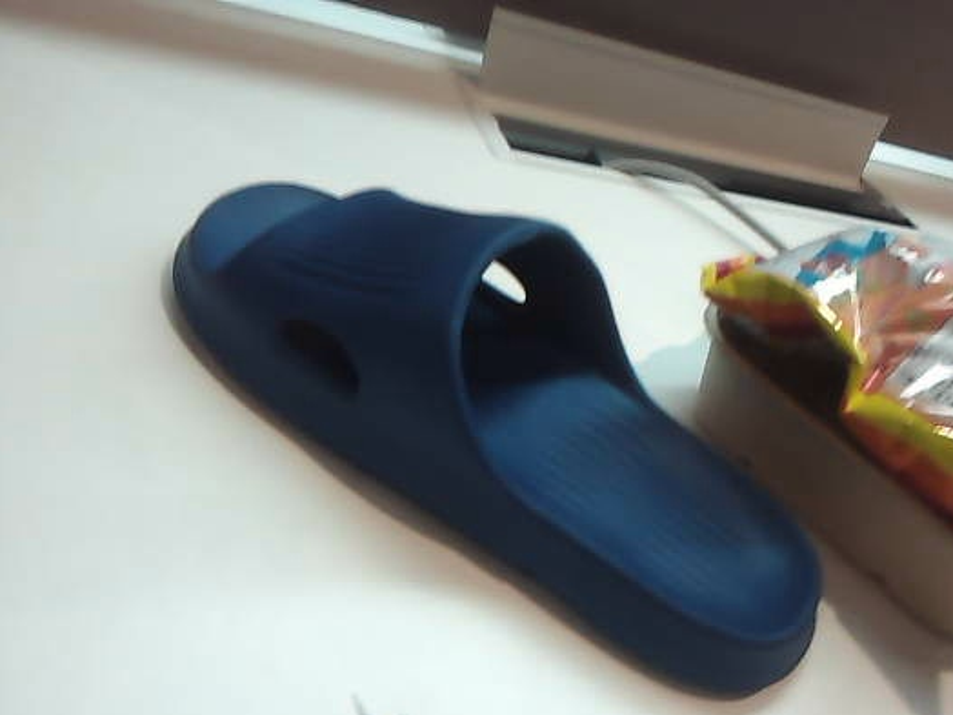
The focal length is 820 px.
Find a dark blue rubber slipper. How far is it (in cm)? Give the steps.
Pixel: (502, 410)
Opposite edges: (231, 194), (817, 594)
Apparent size = sqrt((817 - 231)**2 + (594 - 194)**2) = 710 px
Actual size ~ 26.6 cm
Depth = focal length * actual size / apparent size = 820 * 26.6 / 710 = 30.7 cm
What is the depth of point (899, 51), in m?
0.709
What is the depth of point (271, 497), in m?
0.262
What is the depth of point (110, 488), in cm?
24.4
